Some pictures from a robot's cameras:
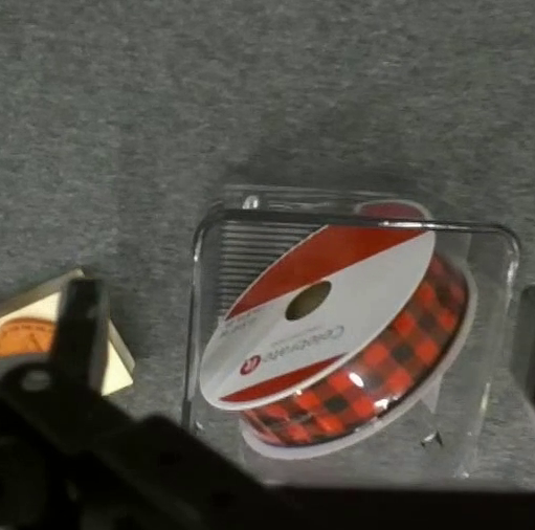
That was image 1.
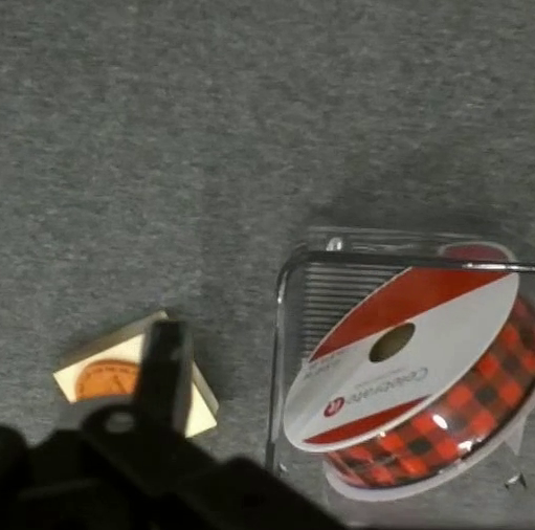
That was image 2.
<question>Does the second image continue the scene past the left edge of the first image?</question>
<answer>yes</answer>
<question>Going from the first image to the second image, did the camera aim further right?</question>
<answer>no</answer>
